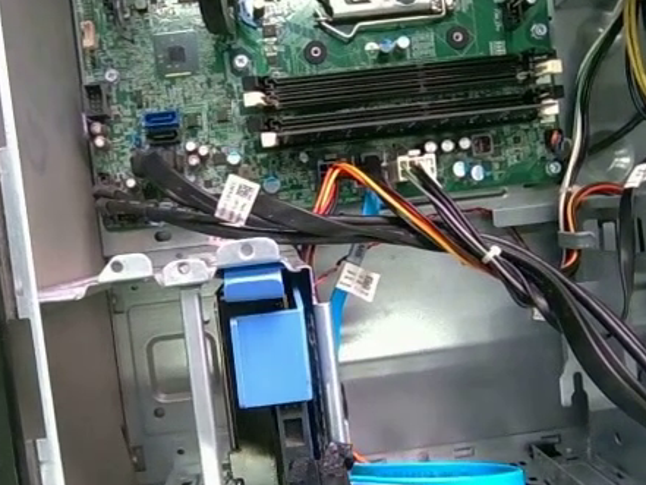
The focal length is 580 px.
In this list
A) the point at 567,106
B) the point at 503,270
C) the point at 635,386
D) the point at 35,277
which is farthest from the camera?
the point at 567,106

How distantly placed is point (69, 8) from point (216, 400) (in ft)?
0.744

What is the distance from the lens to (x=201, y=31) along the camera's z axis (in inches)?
11.62

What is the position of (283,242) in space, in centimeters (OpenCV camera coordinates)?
(-1.7, 0.0, 24.3)

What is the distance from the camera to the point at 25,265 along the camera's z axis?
0.144m

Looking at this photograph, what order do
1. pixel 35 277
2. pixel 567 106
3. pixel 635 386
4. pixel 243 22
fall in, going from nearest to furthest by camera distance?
pixel 35 277, pixel 635 386, pixel 243 22, pixel 567 106

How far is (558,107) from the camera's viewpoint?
1.050 ft

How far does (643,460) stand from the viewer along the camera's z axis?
28.1 centimetres

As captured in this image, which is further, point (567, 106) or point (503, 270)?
point (567, 106)

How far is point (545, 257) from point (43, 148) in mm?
258

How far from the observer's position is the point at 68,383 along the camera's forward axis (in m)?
0.221

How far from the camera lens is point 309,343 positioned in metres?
0.170

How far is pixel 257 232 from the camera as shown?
239 millimetres

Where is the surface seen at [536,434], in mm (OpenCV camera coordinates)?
(121, 109, 335)

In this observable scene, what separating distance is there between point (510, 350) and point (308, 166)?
0.508 ft

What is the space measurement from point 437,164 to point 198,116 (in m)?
0.125

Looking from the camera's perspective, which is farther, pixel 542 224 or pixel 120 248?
pixel 542 224

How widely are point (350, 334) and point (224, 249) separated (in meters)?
0.176

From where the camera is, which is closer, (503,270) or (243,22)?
(503,270)

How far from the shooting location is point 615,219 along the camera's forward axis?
267 mm

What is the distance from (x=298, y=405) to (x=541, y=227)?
0.211 meters

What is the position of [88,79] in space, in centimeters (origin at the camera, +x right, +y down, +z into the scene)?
(-12.0, -8.3, 28.9)

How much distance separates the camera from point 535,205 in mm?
322
